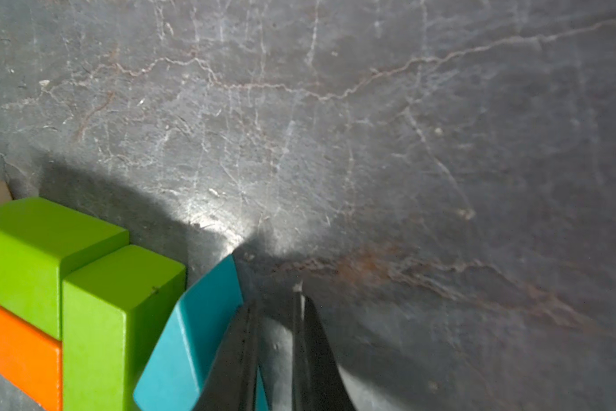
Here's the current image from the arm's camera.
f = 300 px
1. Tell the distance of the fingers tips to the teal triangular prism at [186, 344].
30 millimetres.
